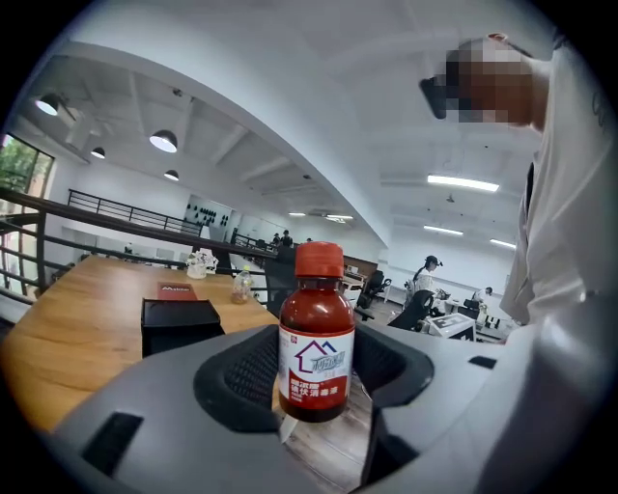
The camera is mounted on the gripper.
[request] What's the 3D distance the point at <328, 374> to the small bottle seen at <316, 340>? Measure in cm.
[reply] 2.8 centimeters.
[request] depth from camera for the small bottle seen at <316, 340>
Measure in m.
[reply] 0.076 meters.
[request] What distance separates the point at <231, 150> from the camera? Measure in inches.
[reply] 149.0 inches.
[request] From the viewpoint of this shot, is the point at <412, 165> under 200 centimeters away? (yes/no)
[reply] No.
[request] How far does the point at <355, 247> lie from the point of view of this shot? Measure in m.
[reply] 6.026 meters.
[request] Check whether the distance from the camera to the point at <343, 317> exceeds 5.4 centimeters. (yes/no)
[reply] Yes.
